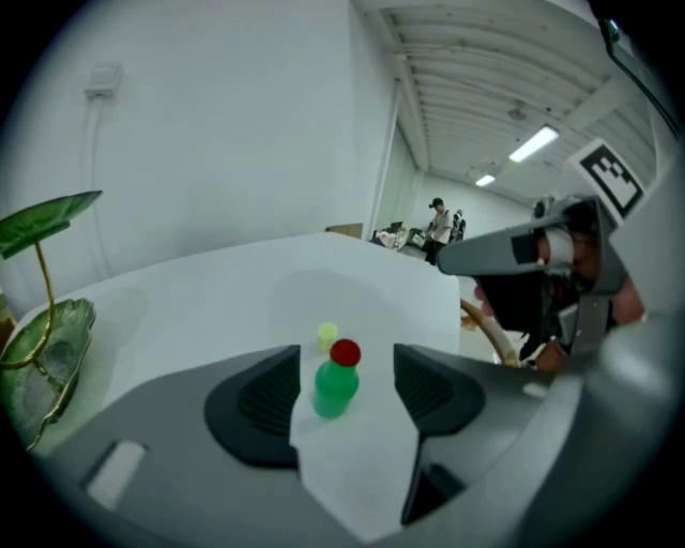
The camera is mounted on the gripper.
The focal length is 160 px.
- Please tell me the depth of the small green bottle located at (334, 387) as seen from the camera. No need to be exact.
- Roughly 9 cm.
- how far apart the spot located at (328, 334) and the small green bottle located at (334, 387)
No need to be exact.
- Roughly 8 cm in a straight line.
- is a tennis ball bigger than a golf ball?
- Yes, a tennis ball is bigger than a golf ball.
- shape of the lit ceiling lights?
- long, straight bars
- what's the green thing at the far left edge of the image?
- two-tier leaf-shaped tray
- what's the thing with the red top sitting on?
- It's sitting on the white table.
